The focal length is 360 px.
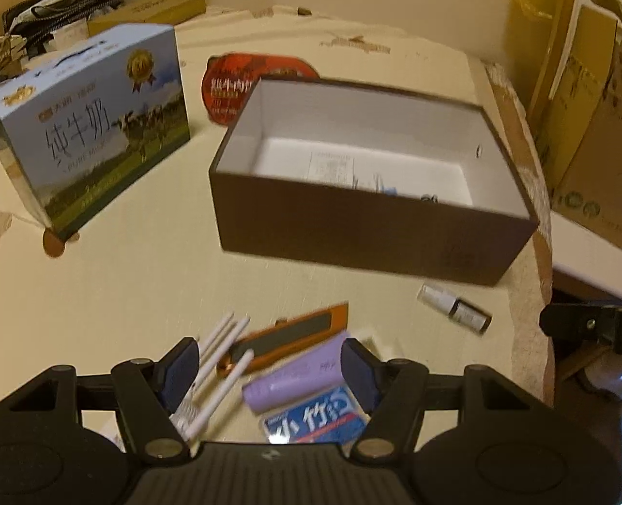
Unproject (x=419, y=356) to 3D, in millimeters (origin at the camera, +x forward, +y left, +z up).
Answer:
(349, -114, -105)

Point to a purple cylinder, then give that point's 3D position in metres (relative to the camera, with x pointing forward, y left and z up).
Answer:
(294,380), at (0.297, 0.013, -0.110)

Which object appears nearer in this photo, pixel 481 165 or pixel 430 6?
pixel 481 165

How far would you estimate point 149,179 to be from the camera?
1.591ft

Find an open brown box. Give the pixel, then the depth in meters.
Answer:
[378, 235], 0.363 meters

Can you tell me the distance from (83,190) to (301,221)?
29.1 centimetres

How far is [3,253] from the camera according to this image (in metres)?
0.378

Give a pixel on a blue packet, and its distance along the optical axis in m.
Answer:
(313, 422), 0.271 m

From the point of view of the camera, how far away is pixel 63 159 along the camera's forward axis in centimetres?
34.8

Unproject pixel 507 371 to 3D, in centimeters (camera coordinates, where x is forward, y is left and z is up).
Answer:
(34.0, -21.9, -12.7)

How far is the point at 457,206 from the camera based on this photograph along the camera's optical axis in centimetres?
31.7

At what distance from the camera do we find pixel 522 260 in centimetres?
44.1

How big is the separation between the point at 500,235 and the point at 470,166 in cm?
21.7

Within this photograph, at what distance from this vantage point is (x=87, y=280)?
36.9cm

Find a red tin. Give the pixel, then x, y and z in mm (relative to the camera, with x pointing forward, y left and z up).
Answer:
[233, 81], at (537, 121, 283)

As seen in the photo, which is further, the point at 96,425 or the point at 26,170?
the point at 26,170

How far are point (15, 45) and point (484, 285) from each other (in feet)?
4.818

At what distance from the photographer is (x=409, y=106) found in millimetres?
487

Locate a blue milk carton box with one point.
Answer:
(93, 129)

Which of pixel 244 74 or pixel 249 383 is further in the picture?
pixel 244 74

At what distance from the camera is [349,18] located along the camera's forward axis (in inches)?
40.75

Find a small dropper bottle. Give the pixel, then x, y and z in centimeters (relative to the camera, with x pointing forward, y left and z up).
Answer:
[456, 308], at (36.8, -15.9, -5.9)

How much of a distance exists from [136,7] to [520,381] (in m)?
1.498
